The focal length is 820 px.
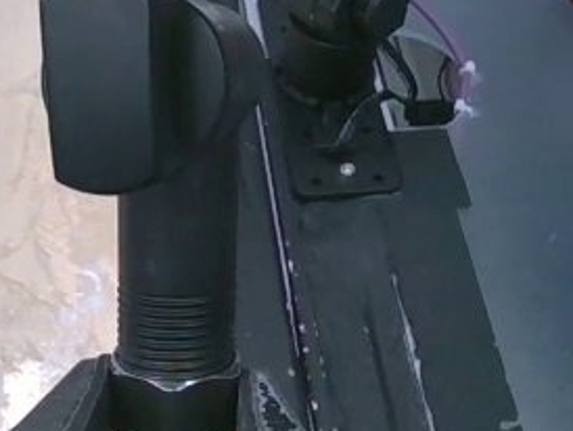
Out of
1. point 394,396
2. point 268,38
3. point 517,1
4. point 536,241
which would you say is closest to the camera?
point 394,396

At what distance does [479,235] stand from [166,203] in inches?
16.76

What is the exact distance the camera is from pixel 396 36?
24.10 inches

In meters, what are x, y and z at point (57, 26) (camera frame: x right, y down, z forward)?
(-0.026, -0.022, 0.093)

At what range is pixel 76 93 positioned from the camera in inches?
3.71

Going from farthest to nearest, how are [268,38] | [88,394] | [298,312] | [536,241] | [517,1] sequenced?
[517,1], [268,38], [536,241], [298,312], [88,394]

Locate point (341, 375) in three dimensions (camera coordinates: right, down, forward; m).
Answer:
(0.030, 0.090, 0.457)

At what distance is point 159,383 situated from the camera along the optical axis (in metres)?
0.13

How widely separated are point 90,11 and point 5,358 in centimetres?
39.0

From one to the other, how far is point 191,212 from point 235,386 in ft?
0.11

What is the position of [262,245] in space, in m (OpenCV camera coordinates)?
(-0.016, 0.019, 0.508)

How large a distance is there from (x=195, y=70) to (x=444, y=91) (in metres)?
0.50

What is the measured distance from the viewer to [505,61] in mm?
614

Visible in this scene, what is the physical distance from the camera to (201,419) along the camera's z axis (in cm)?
13.0

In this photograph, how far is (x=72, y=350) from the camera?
45.1cm

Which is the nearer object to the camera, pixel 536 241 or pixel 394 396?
pixel 394 396

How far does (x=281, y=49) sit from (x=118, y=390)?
480 millimetres

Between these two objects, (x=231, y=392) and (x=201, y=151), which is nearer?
(x=201, y=151)

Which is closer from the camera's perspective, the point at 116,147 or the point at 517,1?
the point at 116,147

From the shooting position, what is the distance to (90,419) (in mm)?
113

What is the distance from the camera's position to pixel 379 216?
20.51 inches

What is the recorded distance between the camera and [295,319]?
1.567 feet

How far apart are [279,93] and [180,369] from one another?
449 millimetres
